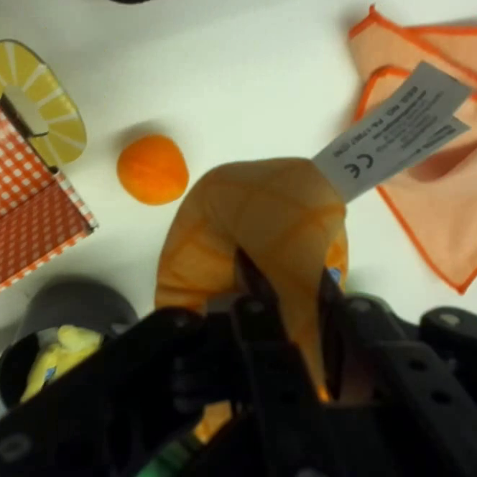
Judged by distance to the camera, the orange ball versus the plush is farther.
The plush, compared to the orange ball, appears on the right side in the image.
